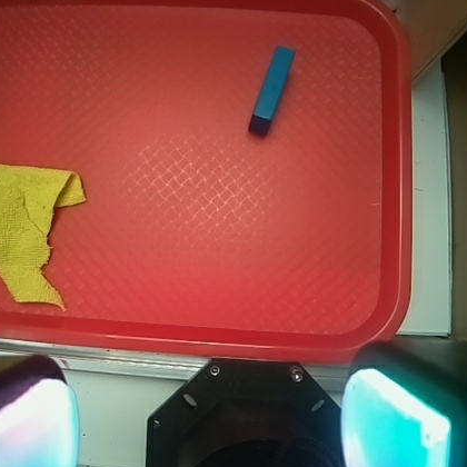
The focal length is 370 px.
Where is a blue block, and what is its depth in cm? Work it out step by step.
Location: (271, 90)
Endpoints: (256, 135), (287, 48)
Size in pixels = √((287 - 256)² + (135 - 48)²) = 92 px
Physical size ≈ 7.3 cm
Depth = focal length · physical size / size in pixels = 370 · 7.3 / 92 = 29.4 cm
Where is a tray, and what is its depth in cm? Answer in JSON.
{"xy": [194, 334], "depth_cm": 27.5}
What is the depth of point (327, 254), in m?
0.289
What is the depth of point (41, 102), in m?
0.306
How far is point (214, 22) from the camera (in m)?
0.313
